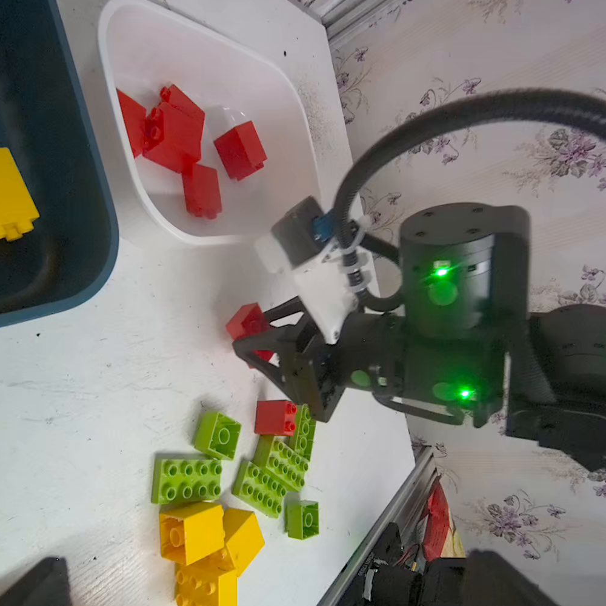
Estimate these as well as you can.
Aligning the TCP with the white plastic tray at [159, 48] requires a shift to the left.
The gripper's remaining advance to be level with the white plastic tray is 33.1 centimetres.
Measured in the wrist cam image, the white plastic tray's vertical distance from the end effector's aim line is 13.8 centimetres up.
